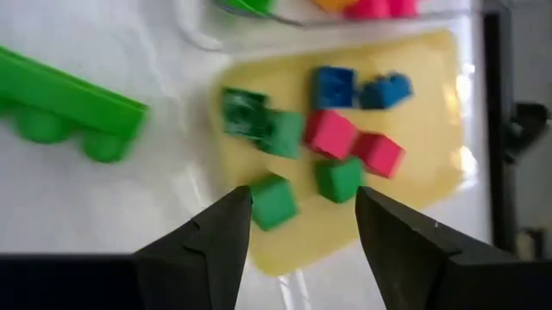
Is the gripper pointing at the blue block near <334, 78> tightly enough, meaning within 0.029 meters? No.
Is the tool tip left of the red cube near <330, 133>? Yes.
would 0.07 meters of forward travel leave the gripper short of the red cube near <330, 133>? Yes.
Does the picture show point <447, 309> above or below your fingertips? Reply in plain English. Point <447, 309> appears below the fingertips in the picture.
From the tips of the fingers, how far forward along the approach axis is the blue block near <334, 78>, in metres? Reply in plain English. The blue block near <334, 78>: 0.140 meters.
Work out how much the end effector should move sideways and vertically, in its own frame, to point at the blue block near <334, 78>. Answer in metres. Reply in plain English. It's 0.036 meters right and 0.034 meters up in the gripper's frame.
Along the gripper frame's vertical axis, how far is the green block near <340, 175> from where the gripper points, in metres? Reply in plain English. You'd move 0.039 meters down.
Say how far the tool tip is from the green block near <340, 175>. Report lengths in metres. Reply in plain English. About 0.124 meters straight-line.
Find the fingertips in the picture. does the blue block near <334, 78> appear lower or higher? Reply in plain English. The blue block near <334, 78> is higher in the picture.
